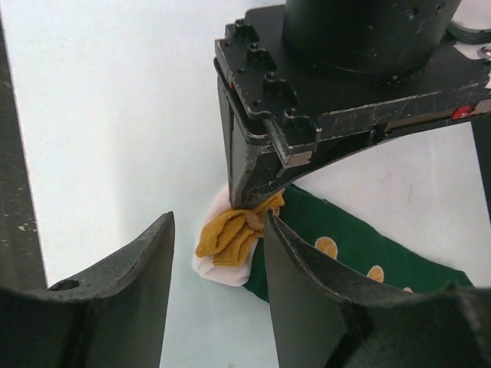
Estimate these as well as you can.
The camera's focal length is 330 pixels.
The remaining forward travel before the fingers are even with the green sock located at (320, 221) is 0.04 metres.
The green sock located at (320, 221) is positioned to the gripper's right.
